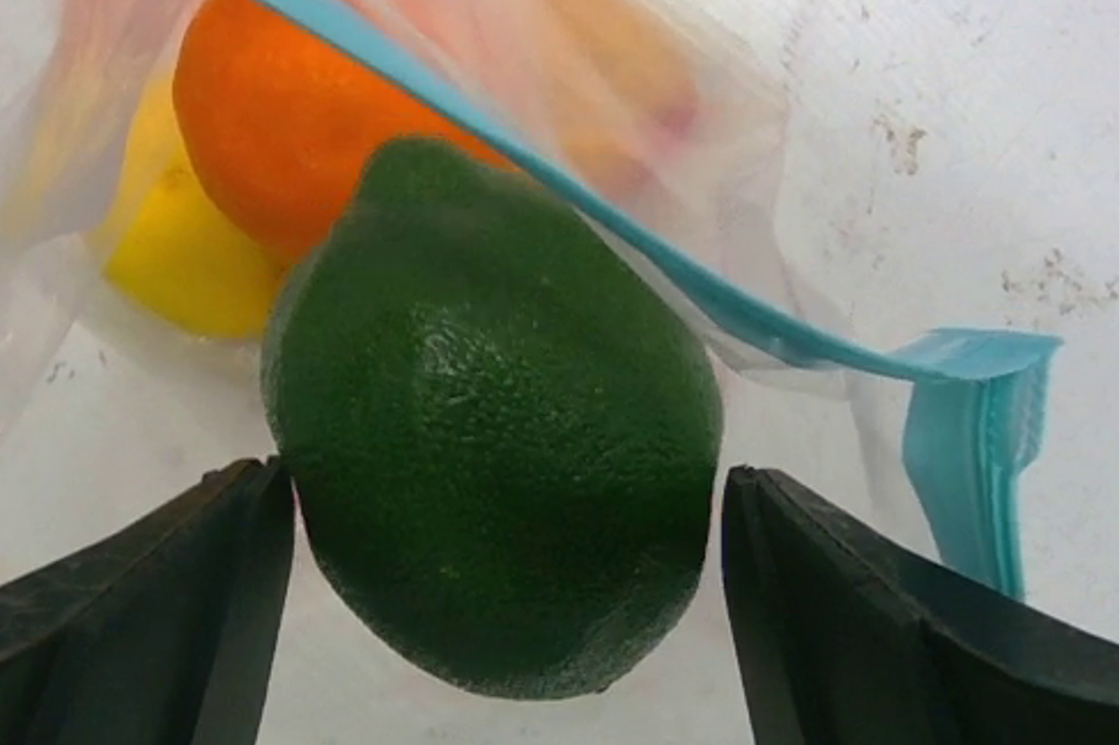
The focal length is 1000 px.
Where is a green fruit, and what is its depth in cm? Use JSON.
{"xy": [485, 378], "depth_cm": 12.3}
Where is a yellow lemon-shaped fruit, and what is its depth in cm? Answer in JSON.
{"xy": [189, 270], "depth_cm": 26.3}
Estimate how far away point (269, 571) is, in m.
0.136
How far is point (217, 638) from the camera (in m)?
0.111
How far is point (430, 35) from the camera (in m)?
0.320
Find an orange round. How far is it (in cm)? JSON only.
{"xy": [290, 113], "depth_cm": 19.3}
